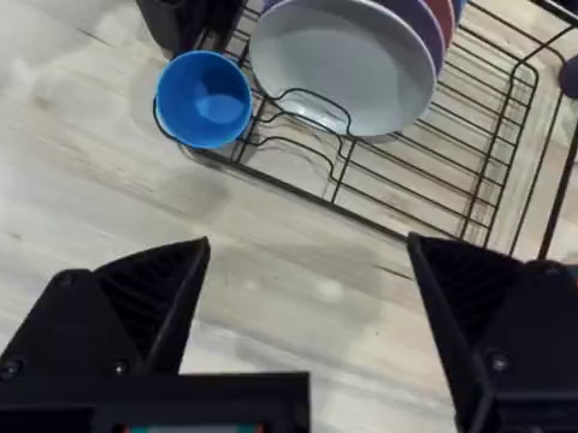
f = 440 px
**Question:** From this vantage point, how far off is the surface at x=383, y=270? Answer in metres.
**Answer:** 0.495 metres

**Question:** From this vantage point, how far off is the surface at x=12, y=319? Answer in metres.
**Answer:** 0.418 metres

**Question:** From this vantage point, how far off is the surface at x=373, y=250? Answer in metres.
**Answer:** 0.494 metres

